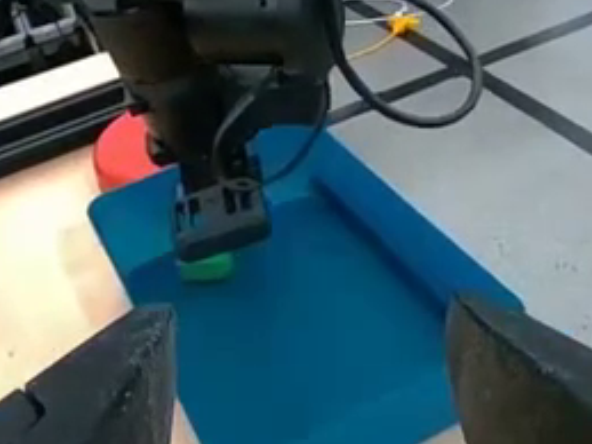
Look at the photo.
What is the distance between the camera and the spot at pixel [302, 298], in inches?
about 20.5 in
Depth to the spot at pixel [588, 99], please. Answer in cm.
about 219.5 cm
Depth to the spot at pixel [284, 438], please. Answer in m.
about 0.435 m
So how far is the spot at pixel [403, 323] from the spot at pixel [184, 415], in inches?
about 6.0 in
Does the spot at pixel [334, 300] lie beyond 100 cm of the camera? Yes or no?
no
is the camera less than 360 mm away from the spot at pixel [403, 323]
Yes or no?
no
